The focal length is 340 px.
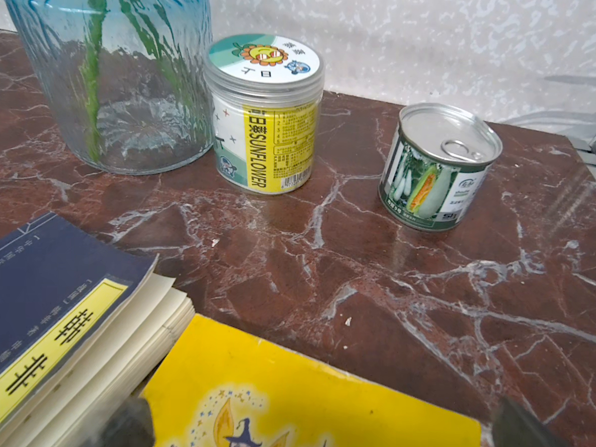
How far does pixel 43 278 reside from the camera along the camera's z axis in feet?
0.653

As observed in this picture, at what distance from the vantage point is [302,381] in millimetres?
161

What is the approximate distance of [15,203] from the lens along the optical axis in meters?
0.251

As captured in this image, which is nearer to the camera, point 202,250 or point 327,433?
point 327,433

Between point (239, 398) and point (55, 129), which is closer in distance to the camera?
point (239, 398)

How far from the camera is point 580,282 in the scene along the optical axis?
9.25 inches

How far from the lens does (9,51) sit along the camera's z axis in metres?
0.401

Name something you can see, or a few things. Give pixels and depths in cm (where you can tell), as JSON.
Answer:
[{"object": "small tin", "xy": [438, 167], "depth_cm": 22.5}, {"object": "yellow book", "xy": [371, 401], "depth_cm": 15.6}, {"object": "sunflower jar", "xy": [267, 114], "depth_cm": 22.8}, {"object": "blue glass vase", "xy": [109, 46]}]

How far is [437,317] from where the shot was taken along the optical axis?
8.24 inches

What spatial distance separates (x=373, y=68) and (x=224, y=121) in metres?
0.245

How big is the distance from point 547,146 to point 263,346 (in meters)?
0.378

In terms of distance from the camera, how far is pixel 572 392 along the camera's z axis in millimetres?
183

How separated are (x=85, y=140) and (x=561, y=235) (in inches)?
15.02

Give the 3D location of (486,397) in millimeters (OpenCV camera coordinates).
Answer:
(103, 89, 178)

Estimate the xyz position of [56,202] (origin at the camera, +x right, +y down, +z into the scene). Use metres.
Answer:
(-0.170, -0.014, 0.255)

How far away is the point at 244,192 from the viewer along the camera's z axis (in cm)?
27.3

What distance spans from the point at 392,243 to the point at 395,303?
0.049m

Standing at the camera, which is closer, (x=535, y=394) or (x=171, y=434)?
(x=171, y=434)
